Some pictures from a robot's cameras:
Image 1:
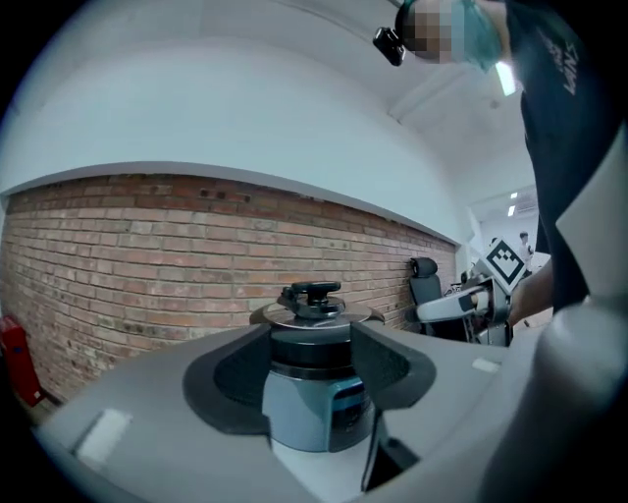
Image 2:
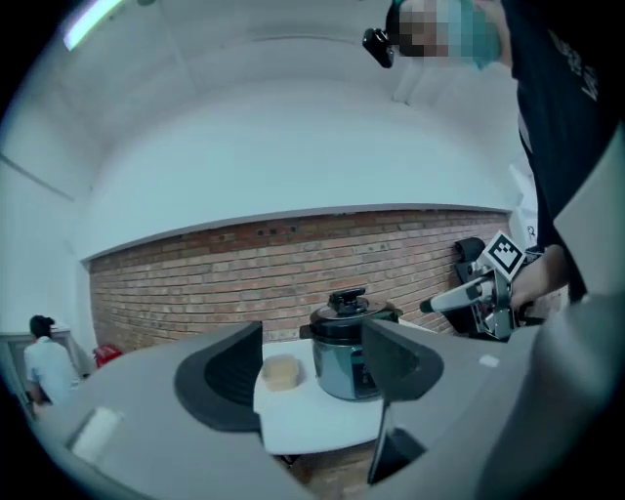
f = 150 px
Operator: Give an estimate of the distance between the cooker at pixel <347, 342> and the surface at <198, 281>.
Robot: 0.886 m.
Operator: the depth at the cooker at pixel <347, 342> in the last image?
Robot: 0.279 m.
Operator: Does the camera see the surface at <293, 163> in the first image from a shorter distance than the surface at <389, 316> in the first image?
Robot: Yes.
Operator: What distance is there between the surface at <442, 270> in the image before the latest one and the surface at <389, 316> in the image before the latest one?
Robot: 1.274 m.
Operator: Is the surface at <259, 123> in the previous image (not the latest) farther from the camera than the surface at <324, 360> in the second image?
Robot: Yes.
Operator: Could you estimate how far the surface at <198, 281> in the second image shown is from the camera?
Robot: 0.746 m.
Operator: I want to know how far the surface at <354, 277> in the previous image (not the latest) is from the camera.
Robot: 0.834 m.
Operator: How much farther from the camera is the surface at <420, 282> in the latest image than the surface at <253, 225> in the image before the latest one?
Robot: 0.226 m.
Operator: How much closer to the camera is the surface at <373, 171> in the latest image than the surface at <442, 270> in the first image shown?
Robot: 0.720 m.
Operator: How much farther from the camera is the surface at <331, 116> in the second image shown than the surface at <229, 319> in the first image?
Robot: 0.381 m.
